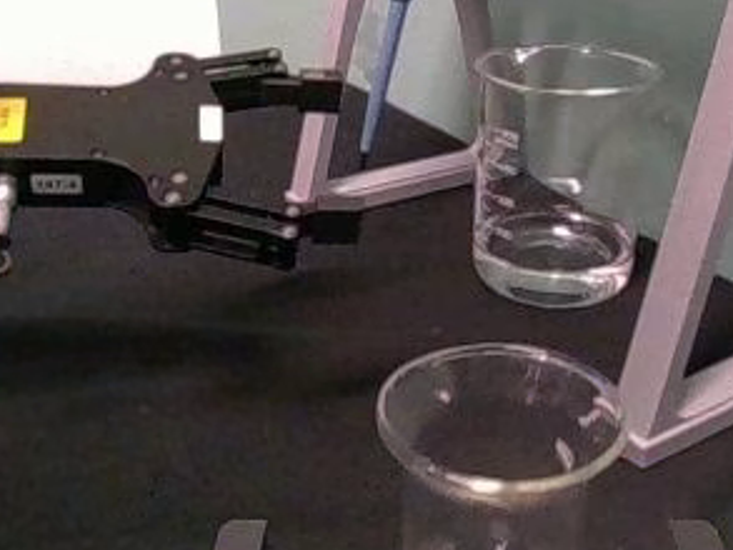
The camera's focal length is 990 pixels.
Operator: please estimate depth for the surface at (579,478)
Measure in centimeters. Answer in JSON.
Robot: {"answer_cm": 15.9}
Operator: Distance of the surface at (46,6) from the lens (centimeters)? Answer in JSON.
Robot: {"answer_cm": 100.3}
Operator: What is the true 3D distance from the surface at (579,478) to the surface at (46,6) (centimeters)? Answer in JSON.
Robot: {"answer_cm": 96.6}
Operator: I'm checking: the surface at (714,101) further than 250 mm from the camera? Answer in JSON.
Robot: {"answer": true}
